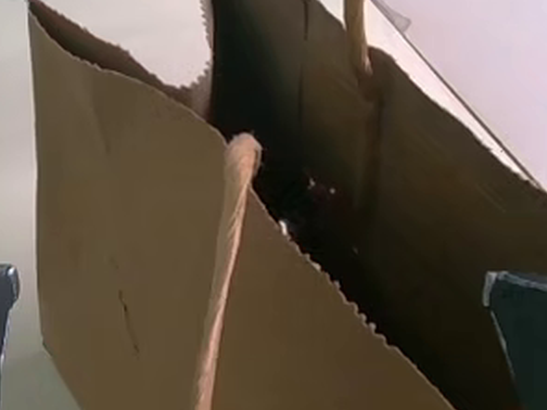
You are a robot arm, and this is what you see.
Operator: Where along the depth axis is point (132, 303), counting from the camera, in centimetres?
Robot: Its depth is about 15.7 cm.
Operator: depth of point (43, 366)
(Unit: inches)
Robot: Its depth is about 9.5 in.
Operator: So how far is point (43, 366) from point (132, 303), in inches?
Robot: roughly 4.1 in
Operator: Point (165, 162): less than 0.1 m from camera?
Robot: no
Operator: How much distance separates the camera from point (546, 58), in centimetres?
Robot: That's 37.8 cm.
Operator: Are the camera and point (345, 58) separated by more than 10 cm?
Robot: yes
